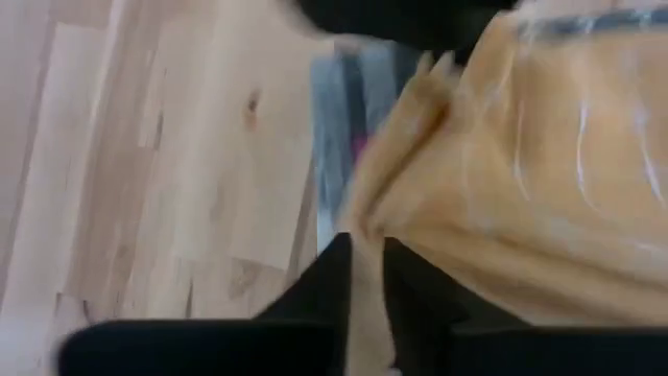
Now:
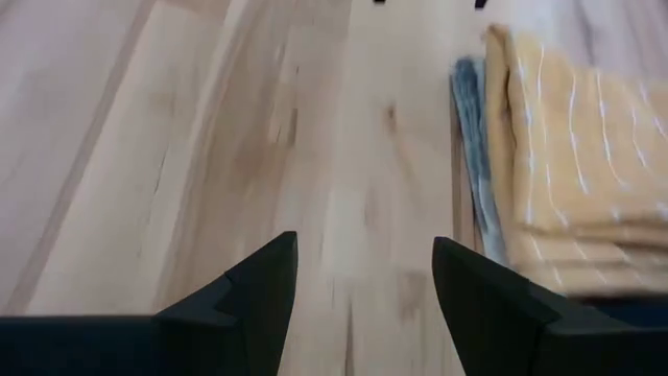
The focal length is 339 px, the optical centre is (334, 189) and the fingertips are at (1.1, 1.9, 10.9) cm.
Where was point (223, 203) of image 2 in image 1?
[108, 197]
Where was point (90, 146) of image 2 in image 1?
[27, 161]
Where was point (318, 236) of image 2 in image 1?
[171, 225]
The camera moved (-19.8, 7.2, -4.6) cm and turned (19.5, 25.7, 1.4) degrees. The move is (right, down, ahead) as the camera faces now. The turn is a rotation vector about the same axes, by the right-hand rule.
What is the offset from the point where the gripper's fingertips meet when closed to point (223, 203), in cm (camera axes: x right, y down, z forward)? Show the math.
Match in image 1: (108, 197)
Lens distortion: small
Corrected for the turn = (108, 197) rotated by (-19.5, -25.7, -1.4) degrees = (-292, 383)
Parallax in x = -292 − 223 = -515 px
Pixels from centre = -292 − 334 = -626 px
Depth = (focal length × move right − pixels from centre × move ahead) ÷ parallax = (339 × (-19.8) − (-626) × (-4.6)) ÷ (-515) = (-6712.2 − 2879.6) ÷ (-515) = -9591.8 ÷ (-515) = 18.6 cm
Right of the camera = (x − centre x) × depth ÷ focal length = (223 − 334) × 18.6 ÷ 339 = -6.1 cm
Down from the camera = (y − centre y) × depth ÷ focal length = (203 − 189) × 18.6 ÷ 339 = 0.8 cm
From the fingertips = (right, down, depth) − fingertips = (-6.1, 0.8, 18.6) − (1.1, 1.9, 10.9) = (-7.2, -1.1, 7.7) cm
Between the fingers? no
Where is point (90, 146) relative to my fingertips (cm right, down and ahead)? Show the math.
Match in image 1: (27, 161)
Lens distortion: small
Corrected for the turn = (27, 161) rotated by (-19.5, -25.7, -1.4) degrees = (-540, 332)
Parallax in x = -540 − 90 = -630 px
Pixels from centre = -540 − 334 = -874 px
Depth = (focal length × move right − pixels from centre × move ahead) ÷ parallax = (339 × (-19.8) − (-874) × (-4.6)) ÷ (-630) = (-6712.2 − 4020.4) ÷ (-630) = -10732.6 ÷ (-630) = 17.0 cm
Right of the camera ≈ -12.4 cm
Down from the camera ≈ -2.2 cm
From the fingertips = (right, down, depth) − fingertips = (-12.4, -2.2, 17.0) − (1.1, 1.9, 10.9) = (-13.5, -4.1, 6.1) cm
Between the fingers? no
